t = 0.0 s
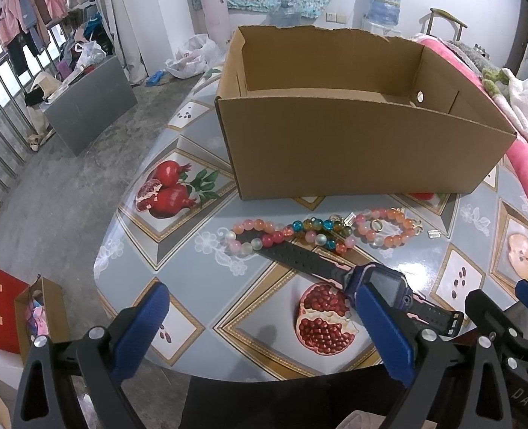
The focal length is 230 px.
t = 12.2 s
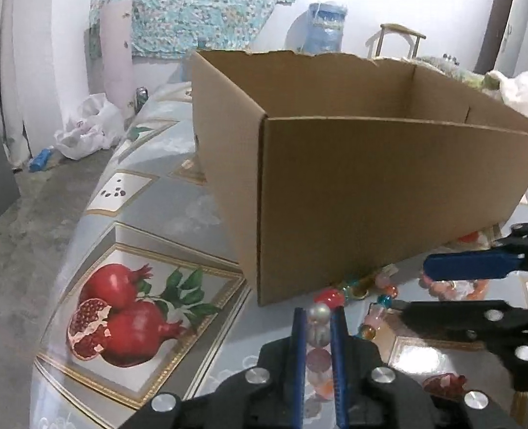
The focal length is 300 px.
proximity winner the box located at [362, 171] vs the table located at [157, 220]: the box
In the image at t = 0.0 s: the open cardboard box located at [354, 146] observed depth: 6.2 inches
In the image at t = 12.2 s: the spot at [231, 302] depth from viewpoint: 6.8 inches
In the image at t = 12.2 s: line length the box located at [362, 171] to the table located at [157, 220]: 6.5 inches
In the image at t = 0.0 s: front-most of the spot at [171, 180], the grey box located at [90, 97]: the spot at [171, 180]
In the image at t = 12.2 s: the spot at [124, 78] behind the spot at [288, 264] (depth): 54.9 inches
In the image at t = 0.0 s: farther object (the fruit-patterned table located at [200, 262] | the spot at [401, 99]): the spot at [401, 99]
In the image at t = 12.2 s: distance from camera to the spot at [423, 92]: 13.2 inches
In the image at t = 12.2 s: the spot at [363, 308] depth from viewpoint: 6.6 inches
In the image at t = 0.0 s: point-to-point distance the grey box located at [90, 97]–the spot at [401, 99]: 55.9 inches
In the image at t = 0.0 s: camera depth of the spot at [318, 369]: 5.7 inches
